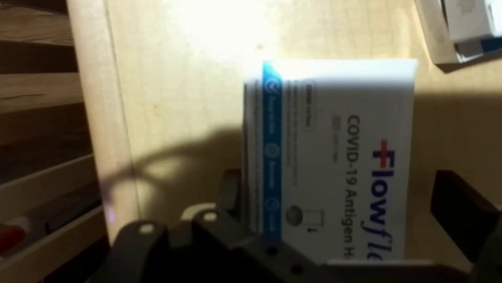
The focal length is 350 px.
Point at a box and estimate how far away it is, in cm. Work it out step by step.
Position in the image: (328, 107)
Edges: (244, 161), (408, 161)
Apparent span = 408 - 244 = 164 px
True span ≈ 7.5 cm
Distance = focal length × true span / apparent span = 350 × 7.5 / 164 = 16.0 cm
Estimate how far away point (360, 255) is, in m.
0.167
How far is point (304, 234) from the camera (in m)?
0.167
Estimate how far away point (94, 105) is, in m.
0.173
